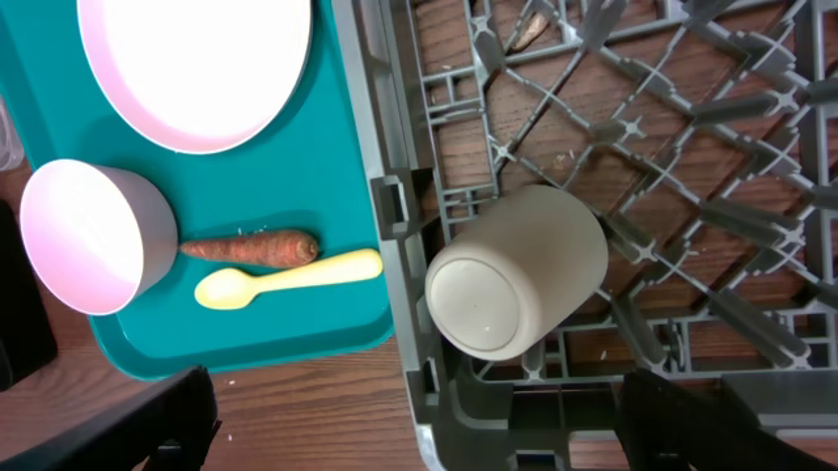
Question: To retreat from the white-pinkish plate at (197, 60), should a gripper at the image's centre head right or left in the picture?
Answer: right

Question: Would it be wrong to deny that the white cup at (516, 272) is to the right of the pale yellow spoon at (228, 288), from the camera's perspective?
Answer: yes

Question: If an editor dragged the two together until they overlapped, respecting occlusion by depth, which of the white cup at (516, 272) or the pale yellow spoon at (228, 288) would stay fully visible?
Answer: the white cup

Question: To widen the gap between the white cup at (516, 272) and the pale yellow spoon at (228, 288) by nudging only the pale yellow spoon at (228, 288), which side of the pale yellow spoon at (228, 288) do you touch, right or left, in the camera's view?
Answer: right

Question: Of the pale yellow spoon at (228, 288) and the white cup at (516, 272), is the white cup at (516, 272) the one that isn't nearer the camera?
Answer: no

